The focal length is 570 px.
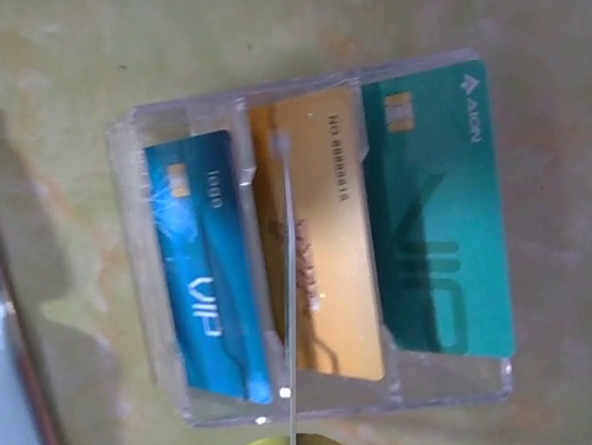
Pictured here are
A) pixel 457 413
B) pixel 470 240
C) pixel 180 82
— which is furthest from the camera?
pixel 457 413

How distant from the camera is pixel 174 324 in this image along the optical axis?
20.3 cm

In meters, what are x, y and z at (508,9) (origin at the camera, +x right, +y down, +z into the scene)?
(0.082, -0.082, 0.222)

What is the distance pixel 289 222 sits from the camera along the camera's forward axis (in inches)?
7.20

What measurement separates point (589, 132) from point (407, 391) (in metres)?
0.13

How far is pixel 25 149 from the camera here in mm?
211

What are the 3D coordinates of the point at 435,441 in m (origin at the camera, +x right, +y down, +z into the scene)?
(0.059, 0.092, 0.237)

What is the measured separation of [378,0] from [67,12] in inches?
4.54

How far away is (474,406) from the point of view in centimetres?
23.8

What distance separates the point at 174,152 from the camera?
0.19 meters

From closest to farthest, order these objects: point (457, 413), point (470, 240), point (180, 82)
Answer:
point (470, 240)
point (180, 82)
point (457, 413)

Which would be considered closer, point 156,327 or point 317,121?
point 317,121

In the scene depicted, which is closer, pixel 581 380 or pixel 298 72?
pixel 298 72

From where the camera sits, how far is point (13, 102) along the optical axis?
0.685 ft

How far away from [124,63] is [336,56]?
7.9 centimetres

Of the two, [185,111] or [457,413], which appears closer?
[185,111]

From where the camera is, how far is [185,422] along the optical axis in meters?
0.23

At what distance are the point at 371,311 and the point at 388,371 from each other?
0.066 ft

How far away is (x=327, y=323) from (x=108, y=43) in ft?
0.43

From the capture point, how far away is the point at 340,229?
0.17m

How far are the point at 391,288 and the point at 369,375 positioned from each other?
1.13 inches

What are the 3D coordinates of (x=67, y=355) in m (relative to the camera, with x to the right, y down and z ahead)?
(-0.090, 0.052, 0.219)

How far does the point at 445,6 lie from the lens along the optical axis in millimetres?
220
